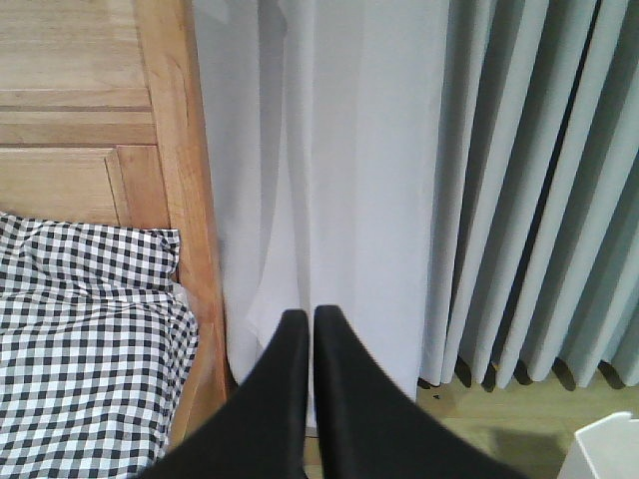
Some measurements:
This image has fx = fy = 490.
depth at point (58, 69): 70.9 centimetres
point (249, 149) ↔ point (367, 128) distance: 21.7 centimetres
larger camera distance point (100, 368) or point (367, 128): point (367, 128)
